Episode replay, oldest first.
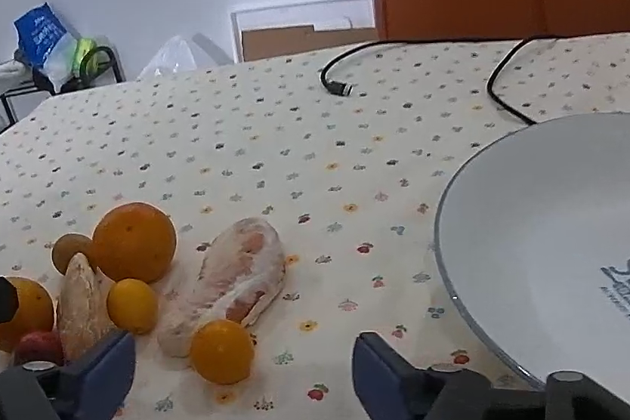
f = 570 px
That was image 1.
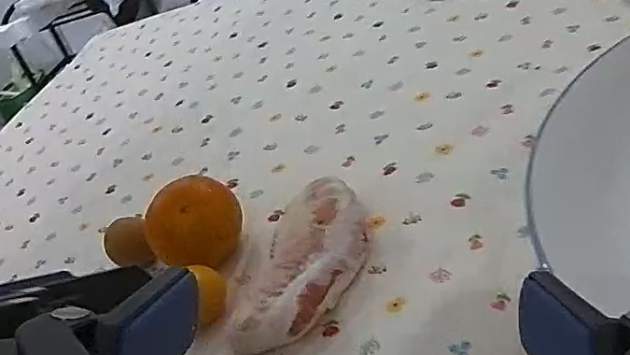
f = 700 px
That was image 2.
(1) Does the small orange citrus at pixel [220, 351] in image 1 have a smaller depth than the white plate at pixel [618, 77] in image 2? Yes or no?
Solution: yes
